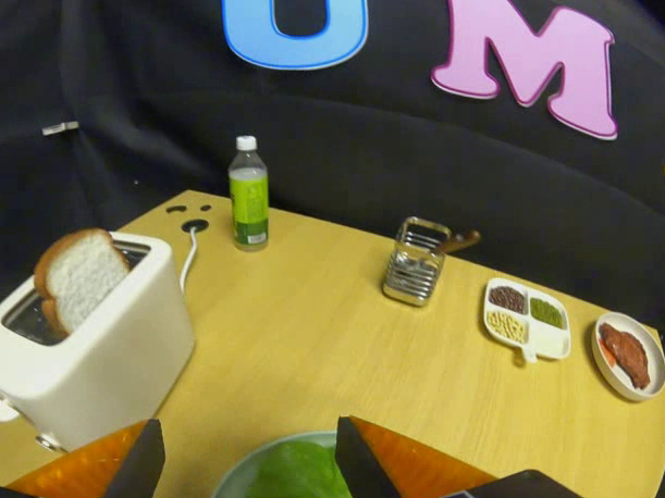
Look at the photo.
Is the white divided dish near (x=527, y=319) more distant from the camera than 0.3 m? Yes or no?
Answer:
Yes.
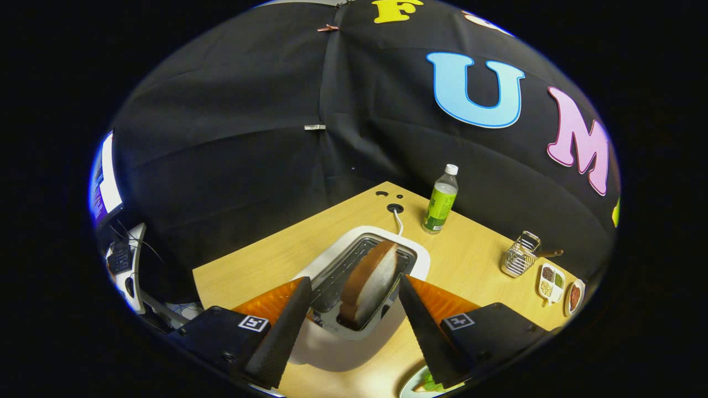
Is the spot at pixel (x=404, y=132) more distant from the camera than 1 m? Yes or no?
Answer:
No.
